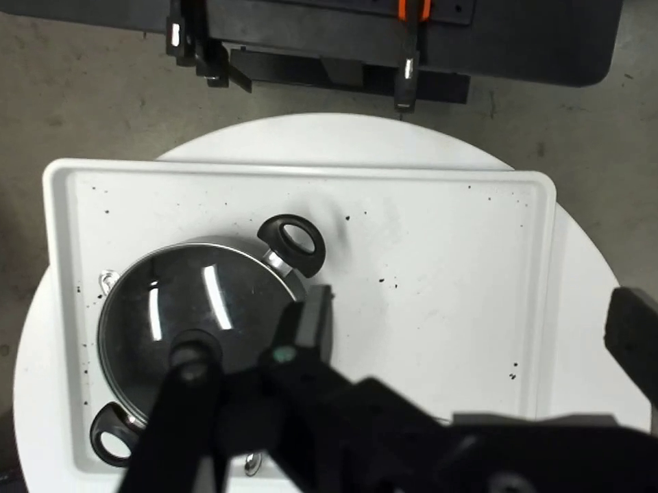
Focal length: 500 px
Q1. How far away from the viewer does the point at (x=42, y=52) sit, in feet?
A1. 4.7

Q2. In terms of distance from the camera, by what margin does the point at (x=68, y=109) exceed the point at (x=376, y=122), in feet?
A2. 2.8

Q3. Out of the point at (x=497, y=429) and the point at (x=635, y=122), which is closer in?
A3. point at (x=497, y=429)

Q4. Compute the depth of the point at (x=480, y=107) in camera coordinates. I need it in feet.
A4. 4.4

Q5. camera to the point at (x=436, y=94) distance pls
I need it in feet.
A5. 3.9

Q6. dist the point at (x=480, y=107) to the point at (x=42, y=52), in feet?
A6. 3.9

